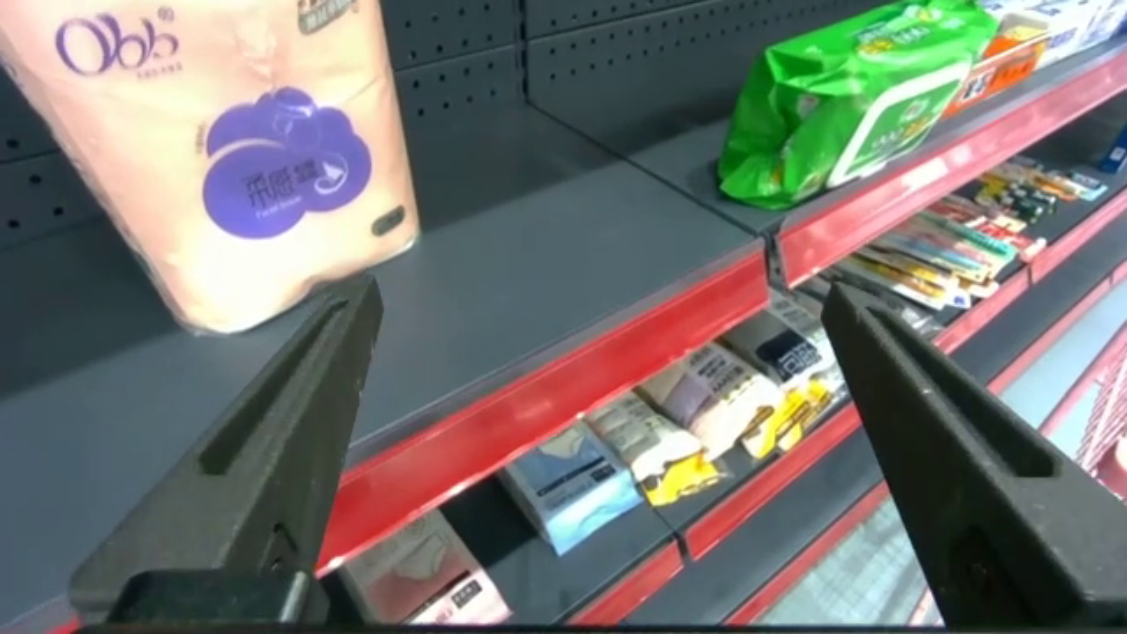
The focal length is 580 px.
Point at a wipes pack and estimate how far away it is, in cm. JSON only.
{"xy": [863, 97], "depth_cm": 35.3}
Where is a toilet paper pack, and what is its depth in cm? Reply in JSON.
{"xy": [247, 159], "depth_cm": 29.3}
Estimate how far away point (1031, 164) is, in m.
1.243
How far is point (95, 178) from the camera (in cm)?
27.9
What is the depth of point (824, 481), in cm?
115.2
